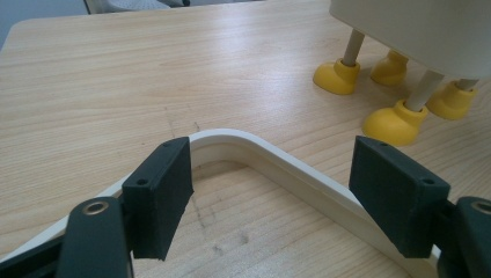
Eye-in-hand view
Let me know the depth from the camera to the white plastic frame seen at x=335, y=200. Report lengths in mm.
151 mm.
